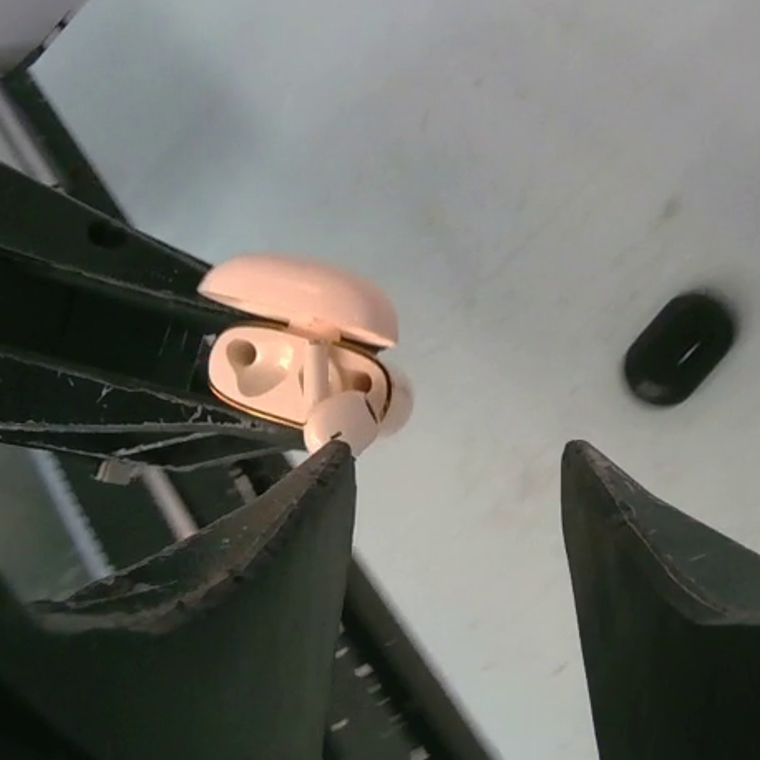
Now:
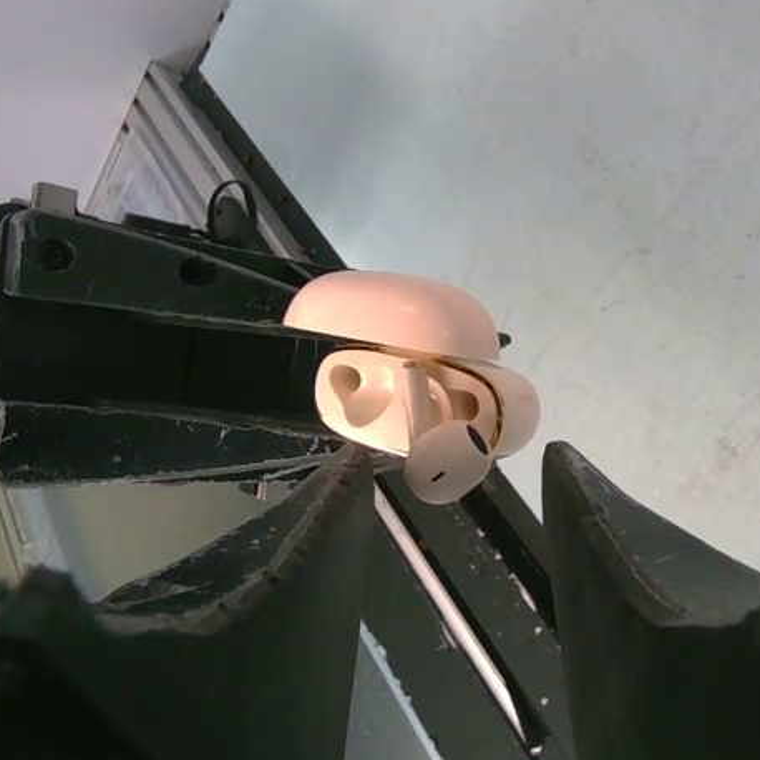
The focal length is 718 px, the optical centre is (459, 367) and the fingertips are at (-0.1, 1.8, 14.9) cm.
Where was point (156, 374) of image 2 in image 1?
[30, 330]
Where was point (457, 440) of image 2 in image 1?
[356, 408]
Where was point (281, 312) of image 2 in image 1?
[189, 283]
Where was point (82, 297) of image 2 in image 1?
out of view
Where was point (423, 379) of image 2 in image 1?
[325, 357]
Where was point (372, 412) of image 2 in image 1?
[265, 385]
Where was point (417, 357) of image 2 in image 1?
[320, 338]
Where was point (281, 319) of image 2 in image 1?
[188, 289]
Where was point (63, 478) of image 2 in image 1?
out of view
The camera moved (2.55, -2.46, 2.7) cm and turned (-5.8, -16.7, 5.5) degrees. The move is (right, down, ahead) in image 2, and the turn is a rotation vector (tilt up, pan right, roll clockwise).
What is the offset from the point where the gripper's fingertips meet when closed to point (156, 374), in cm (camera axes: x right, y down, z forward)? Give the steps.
Same point in image 1: (30, 330)
Lens distortion: small
Corrected for the turn = (30, 330) rotated by (5.8, 16.7, -5.5) degrees = (271, 292)
Parallax in x = 271 - 156 = 115 px
Pixels from centre = 271 - 459 = -188 px
Depth = (focal length * move right - pixels from centre * move ahead) / parallax = (718 * 2.55 - (-188) * 2.7) / 115 = (1830.9 - (-507.6)) / 115 = 2338.5 / 115 = 20.3 cm
Right of the camera = (x - centre x) * depth / focal length = (156 - 459) * 20.3 / 718 = -8.6 cm
Down from the camera = (y - centre y) * depth / focal length = (374 - 367) * 20.3 / 718 = 0.2 cm
From the fingertips = (right, down, depth) - fingertips = (-8.6, 0.2, 20.3) - (-0.1, 1.8, 14.9) = (-8.5, -1.6, 5.4) cm
Between the fingers? no
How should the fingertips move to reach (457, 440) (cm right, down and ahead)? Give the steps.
Same point in image 1: (356, 408)
Lens distortion: small
Corrected for the turn = (356, 408) rotated by (5.8, 16.7, -5.5) degrees = (568, 334)
Parallax in x = 568 - 457 = 111 px
Pixels from centre = 568 - 459 = 109 px
Depth = (focal length * move right - pixels from centre * move ahead) / parallax = (718 * 2.55 - 109 * 2.7) / 111 = (1830.9 - 294.3) / 111 = 1536.6 / 111 = 13.8 cm
Right of the camera = (x - centre x) * depth / focal length = (457 - 459) * 13.8 / 718 = 0.0 cm
Down from the camera = (y - centre y) * depth / focal length = (440 - 367) * 13.8 / 718 = 1.4 cm
From the fingertips = (right, down, depth) - fingertips = (0.0, 1.4, 13.8) - (-0.1, 1.8, 14.9) = (0.1, -0.4, -1.1) cm
Between the fingers? maybe
